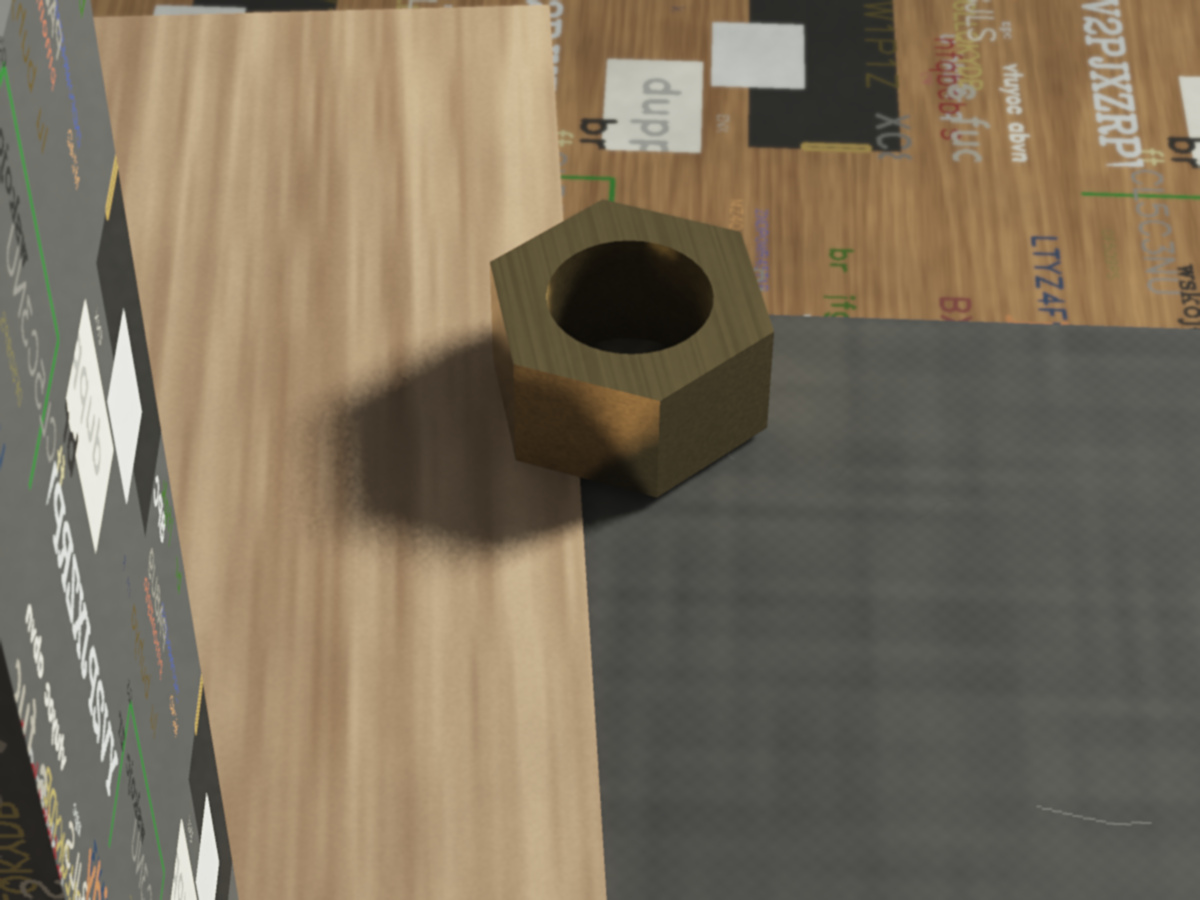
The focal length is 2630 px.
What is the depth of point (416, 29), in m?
0.47
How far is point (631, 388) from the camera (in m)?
0.38
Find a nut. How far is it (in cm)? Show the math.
Pixel: (633, 296)
Edge pixels: (493, 352), (772, 343)
Span in pixels = √((772 − 493)² + (352 − 343)²) = 279 px
True span ≈ 4.2 cm
Depth = focal length × true span ÷ span in pixels = 2630 × 4.2 ÷ 279 = 39.6 cm
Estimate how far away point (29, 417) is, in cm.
20.2
